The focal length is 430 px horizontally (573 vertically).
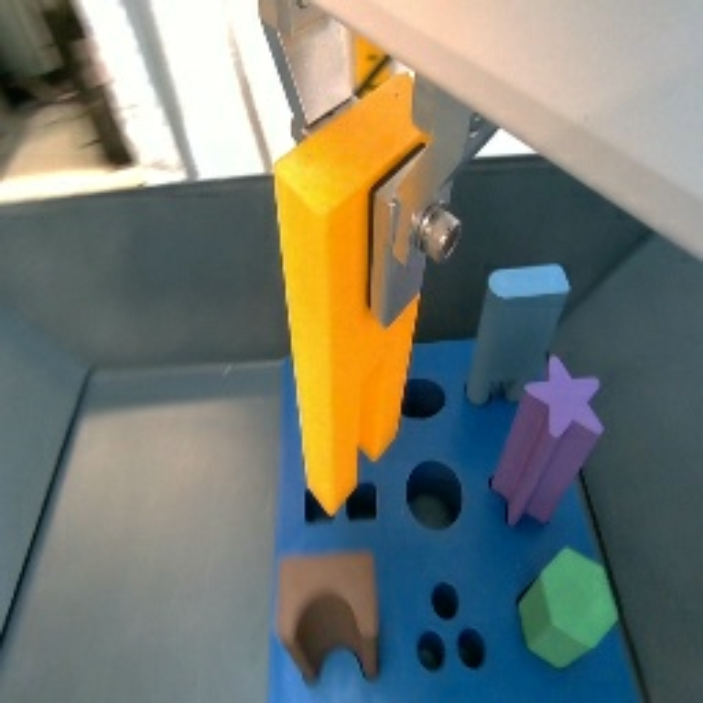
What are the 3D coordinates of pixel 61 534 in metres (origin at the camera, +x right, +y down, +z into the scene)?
(-0.257, 0.125, 0.386)

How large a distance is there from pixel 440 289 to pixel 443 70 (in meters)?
0.361

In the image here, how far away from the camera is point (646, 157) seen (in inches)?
2.36

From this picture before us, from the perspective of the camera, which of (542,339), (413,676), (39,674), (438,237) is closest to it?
(438,237)

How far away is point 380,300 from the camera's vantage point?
140mm

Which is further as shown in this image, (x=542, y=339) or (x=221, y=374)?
(x=221, y=374)

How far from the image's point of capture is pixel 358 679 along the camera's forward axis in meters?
0.276

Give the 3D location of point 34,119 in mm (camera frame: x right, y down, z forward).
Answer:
(-1015, -572, 1393)

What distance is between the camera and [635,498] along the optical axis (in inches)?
13.21

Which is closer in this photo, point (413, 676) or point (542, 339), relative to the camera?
point (413, 676)

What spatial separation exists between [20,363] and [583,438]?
49.1 cm

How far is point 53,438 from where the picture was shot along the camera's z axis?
0.419 m

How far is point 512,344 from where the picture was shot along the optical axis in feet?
1.036

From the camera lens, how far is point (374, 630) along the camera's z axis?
0.648 ft

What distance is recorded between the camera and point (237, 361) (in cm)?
46.0

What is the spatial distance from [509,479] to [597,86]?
10.98 inches

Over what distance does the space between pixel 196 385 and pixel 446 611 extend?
293mm

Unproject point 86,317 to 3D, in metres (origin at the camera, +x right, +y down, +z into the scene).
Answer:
(-0.261, -0.026, 0.432)

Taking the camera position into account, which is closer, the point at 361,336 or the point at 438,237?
the point at 438,237

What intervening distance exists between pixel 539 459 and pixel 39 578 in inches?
16.17

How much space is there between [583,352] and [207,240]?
0.362 metres

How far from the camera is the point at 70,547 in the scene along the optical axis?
38.0 cm

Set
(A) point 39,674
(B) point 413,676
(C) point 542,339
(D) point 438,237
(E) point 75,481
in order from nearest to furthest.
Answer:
(D) point 438,237 → (B) point 413,676 → (C) point 542,339 → (A) point 39,674 → (E) point 75,481
